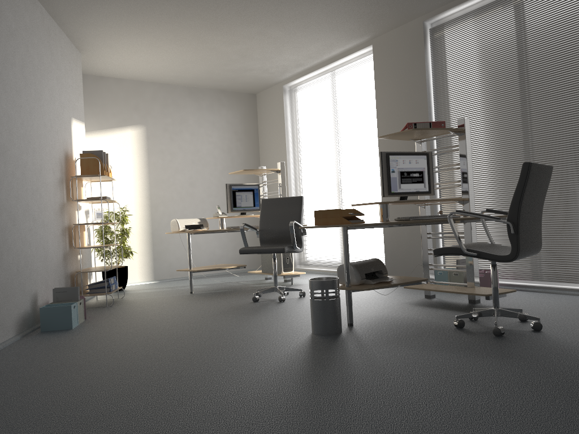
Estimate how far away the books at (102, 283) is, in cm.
549.9
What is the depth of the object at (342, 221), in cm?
379.2
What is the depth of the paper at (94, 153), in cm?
548.2
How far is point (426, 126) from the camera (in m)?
4.285
